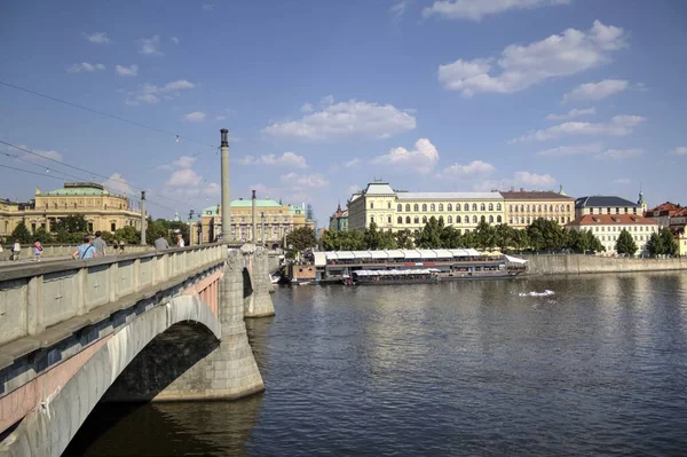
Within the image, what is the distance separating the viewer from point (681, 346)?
4938 centimetres

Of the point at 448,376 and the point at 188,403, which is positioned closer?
the point at 188,403

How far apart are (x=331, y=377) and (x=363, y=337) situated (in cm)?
1596

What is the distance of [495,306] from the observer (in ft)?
261

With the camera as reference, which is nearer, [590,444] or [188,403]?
[590,444]

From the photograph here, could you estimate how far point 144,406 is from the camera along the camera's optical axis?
32.6m

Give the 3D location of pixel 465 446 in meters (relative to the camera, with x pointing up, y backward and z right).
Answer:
(-10.31, -27.47, 5.78)

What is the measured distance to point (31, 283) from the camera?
9.33 m

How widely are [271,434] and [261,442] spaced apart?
1.04 meters

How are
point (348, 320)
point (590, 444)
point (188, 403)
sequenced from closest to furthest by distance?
point (590, 444), point (188, 403), point (348, 320)

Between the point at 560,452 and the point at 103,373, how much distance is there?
21.9 meters

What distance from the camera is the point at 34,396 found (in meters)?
9.11

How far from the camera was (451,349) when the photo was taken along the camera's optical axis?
161 feet

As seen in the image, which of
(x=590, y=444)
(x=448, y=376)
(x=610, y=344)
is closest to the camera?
(x=590, y=444)

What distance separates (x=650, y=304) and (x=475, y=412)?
57949 millimetres

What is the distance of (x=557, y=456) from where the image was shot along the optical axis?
85.7ft

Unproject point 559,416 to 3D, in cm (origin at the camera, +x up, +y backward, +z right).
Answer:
(-1021, -3152, 1173)

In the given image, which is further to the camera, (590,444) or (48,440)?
(590,444)

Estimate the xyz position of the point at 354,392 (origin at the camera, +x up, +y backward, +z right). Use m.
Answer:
(-10.44, -36.97, 0.69)

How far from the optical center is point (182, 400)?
3309cm

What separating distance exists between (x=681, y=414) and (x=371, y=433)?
17.3m

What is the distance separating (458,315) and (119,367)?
5995 cm

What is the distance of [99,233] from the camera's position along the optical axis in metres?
22.7
